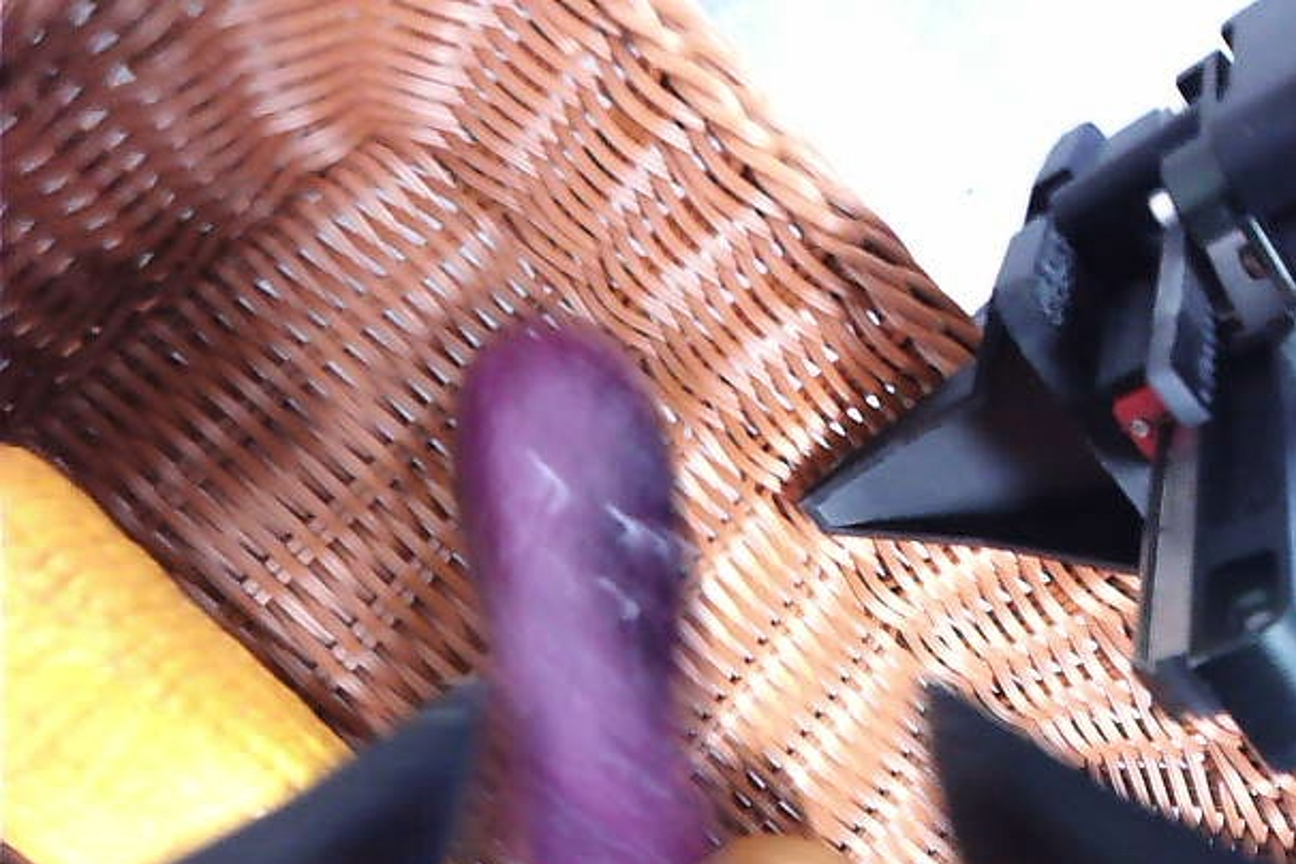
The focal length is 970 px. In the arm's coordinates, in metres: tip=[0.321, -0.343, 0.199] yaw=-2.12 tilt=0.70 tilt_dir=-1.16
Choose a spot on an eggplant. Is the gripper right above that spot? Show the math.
Eggplant: pixel (572, 640)
Spot straight below the gripper: (696, 710)
Error right in the image: about -0.019 m
Error up in the image: about 0.010 m
Image right, in the arm's axes = (cos(yaw), sin(yaw)) = (cos(-2.12), sin(-2.12)) = (-0.522, -0.853)
Image up, in the arm's axes = (-sin(yaw), cos(yaw)) = (0.853, -0.522)
Move = error right * image right + error up * image up = -0.019 * (-0.522, -0.853) + 0.010 * (0.853, -0.522) = (0.018, 0.011) m
New position = tip + move = (0.321, -0.343) + (0.018, 0.011) = (0.339, -0.332) m
Length of the move = sqrt(0.018^2 + 0.011^2) = 0.021 m
Lined up (within 0.02 m)? 0.021 >= 0.02, so no
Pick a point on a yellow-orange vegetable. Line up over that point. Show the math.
Yellow-orange vegetable: pixel (129, 706)
Spot straight below the gripper: (696, 710)
Error right in the image: about -0.074 m
Error up in the image: about 0.002 m
Image right, in the arm's axes = (cos(yaw), sin(yaw)) = (cos(-2.12), sin(-2.12)) = (-0.522, -0.853)
Image up, in the arm's axes = (-sin(yaw), cos(yaw)) = (0.853, -0.522)
Move = error right * image right + error up * image up = -0.074 * (-0.522, -0.853) + 0.002 * (0.853, -0.522) = (0.040, 0.062) m
New position = tip + move = (0.321, -0.343) + (0.040, 0.062) = (0.361, -0.281) m
Length of the move = sqrt(0.040^2 + 0.062^2) = 0.074 m
Already lined up (within 0.02 m)? 0.074 >= 0.02, so no
